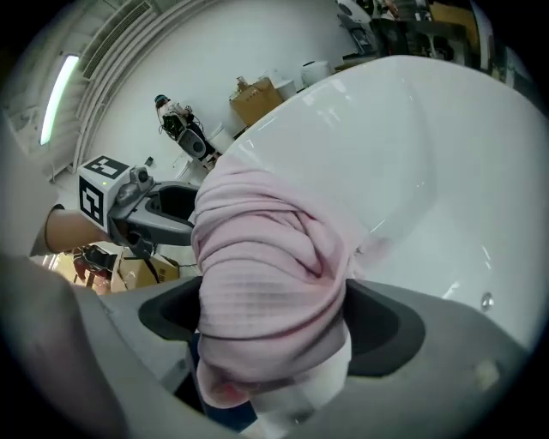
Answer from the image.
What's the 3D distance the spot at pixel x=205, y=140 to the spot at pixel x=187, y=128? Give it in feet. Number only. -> 1.0
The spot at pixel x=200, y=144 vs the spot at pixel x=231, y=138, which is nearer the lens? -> spot at pixel x=200, y=144
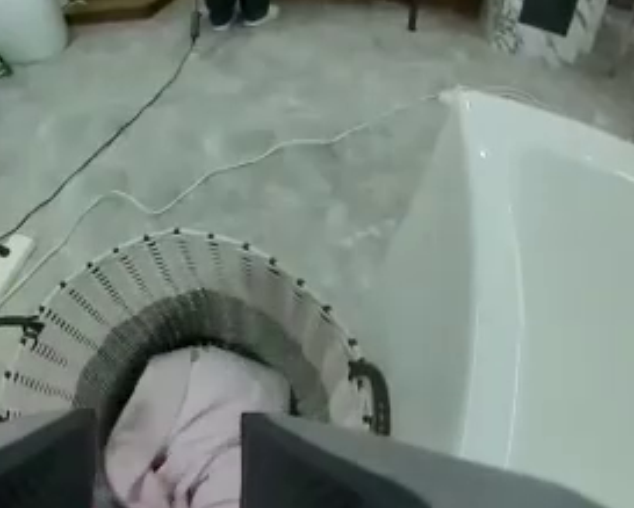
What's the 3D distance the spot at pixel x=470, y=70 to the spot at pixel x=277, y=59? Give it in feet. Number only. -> 2.9
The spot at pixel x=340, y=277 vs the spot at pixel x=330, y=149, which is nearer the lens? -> spot at pixel x=340, y=277
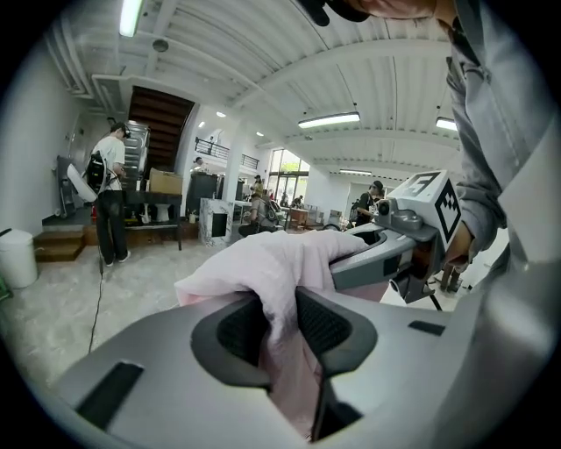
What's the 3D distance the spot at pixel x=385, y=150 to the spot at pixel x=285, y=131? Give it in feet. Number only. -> 9.4
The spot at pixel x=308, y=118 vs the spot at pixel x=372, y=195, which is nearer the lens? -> spot at pixel x=372, y=195
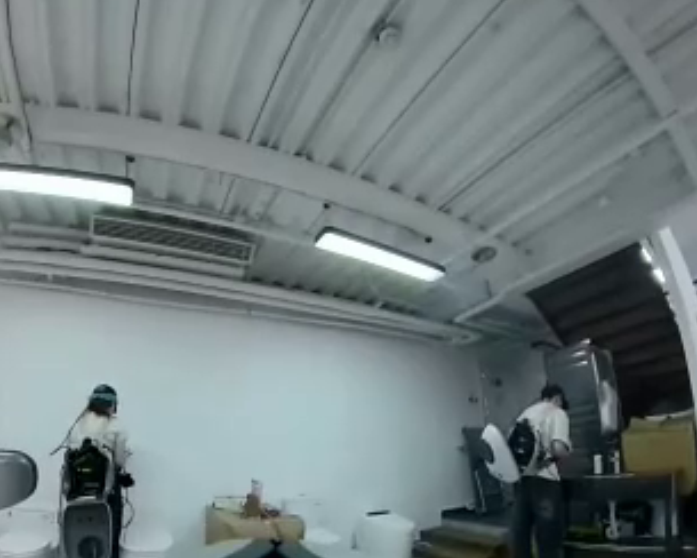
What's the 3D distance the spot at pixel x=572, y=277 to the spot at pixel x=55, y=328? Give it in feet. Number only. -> 16.6
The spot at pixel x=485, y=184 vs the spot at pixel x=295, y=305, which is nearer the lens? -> spot at pixel x=485, y=184
